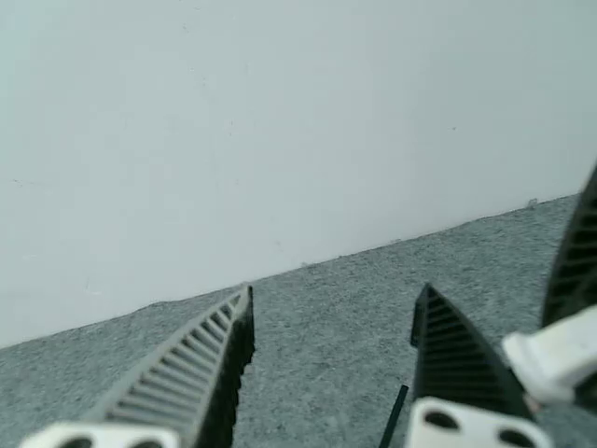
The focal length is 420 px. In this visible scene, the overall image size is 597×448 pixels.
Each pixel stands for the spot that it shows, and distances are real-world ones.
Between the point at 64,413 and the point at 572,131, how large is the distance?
0.648 metres

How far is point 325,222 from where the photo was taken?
1.720ft

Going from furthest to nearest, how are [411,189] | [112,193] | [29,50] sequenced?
[411,189] > [112,193] > [29,50]

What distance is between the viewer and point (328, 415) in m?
0.316

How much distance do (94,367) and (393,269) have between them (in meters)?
0.327

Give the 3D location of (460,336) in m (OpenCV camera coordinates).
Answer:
(0.039, 0.026, 0.101)

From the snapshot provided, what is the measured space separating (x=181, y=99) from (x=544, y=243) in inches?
16.74

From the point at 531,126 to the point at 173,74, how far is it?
43.2 cm

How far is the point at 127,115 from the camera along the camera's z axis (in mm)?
438

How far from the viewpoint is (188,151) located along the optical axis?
18.25 inches

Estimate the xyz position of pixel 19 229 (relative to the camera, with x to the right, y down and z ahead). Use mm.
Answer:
(-300, 4, 458)

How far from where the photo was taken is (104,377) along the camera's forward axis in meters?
0.401

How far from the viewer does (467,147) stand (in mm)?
524

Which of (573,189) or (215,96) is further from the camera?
(573,189)

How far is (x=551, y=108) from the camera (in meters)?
0.524

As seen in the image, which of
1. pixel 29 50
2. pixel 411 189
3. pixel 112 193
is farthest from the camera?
pixel 411 189

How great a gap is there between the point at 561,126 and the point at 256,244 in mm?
413

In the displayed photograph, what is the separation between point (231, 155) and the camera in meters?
0.474

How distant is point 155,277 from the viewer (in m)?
0.506

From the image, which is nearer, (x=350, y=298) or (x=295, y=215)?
(x=350, y=298)

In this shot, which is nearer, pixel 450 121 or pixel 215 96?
pixel 215 96

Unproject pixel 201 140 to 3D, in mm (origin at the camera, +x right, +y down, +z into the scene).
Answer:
(-104, -93, 461)

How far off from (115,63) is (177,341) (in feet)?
1.315
